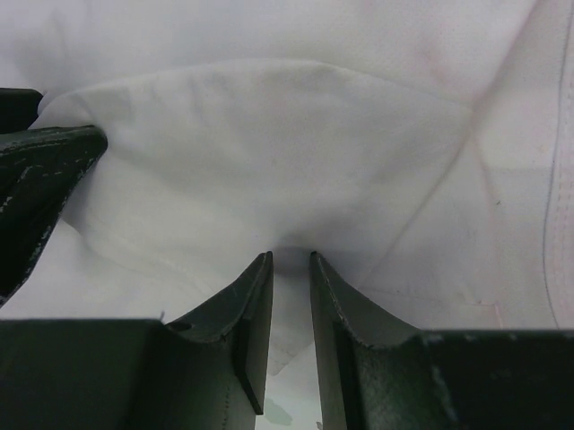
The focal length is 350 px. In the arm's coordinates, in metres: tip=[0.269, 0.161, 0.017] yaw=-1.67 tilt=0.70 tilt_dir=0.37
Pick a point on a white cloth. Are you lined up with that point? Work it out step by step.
White cloth: at (379, 134)
Where the gripper would land if lowered vertically: (296, 257)
Gap right in the picture ≈ 0.033 m
Gap up in the picture ≈ 0.054 m
Picture right, in the arm's axes = (cos(yaw), sin(yaw)) = (cos(-1.67), sin(-1.67)) = (-0.099, -0.995)
Picture up, in the arm's axes = (-sin(yaw), cos(yaw)) = (0.995, -0.099)
Move = gap right · picture right + gap up · picture up = 0.033 · (-0.099, -0.995) + 0.054 · (0.995, -0.099) = (0.050, -0.038) m
Goal = tip + move = (0.269, 0.161) + (0.050, -0.038) = (0.319, 0.123) m
Length of the move = √(0.050² + (-0.038)²) = 0.063 m
Lined up (within 0.02 m)? 0.063 ≥ 0.02, so no
